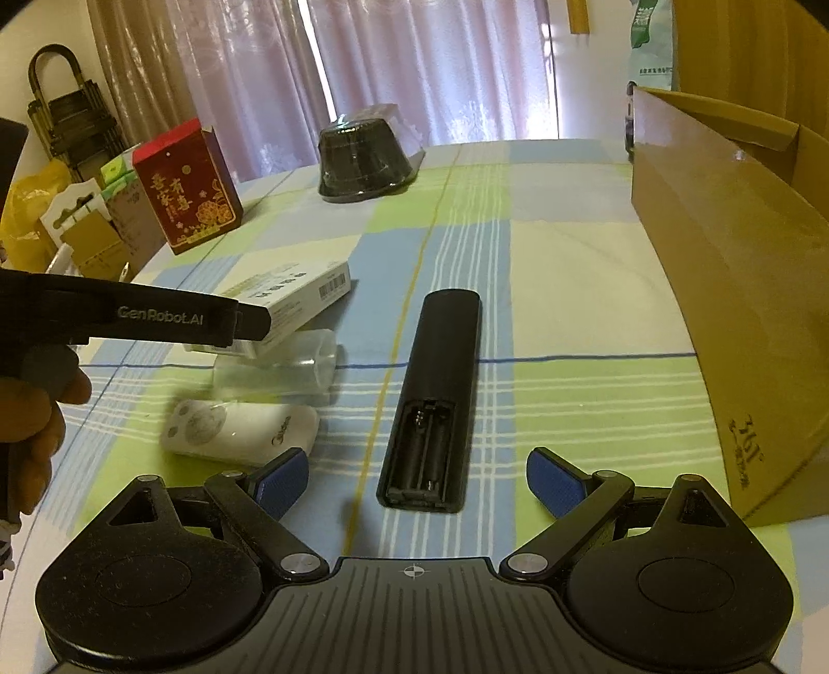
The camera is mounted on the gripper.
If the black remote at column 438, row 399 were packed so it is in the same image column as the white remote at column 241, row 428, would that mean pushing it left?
yes
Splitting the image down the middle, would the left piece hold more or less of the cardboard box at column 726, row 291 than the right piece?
less
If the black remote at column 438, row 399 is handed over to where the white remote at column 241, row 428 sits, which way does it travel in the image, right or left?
left
